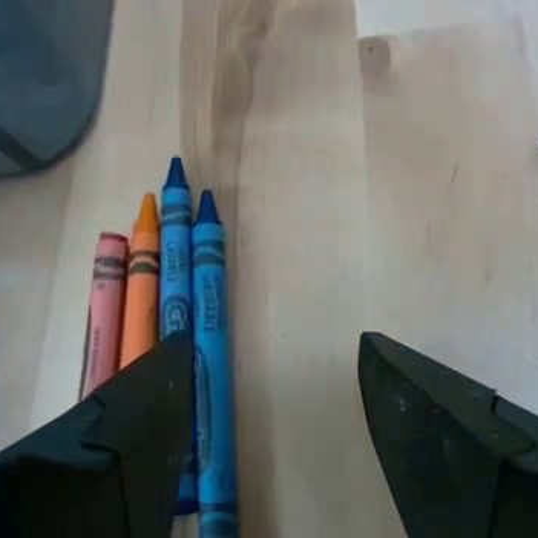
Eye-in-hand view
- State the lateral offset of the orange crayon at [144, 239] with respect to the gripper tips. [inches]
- Should be 1.3 inches to the left.
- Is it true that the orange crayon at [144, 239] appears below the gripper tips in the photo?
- No.
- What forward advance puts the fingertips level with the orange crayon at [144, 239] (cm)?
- About 2.9 centimetres.
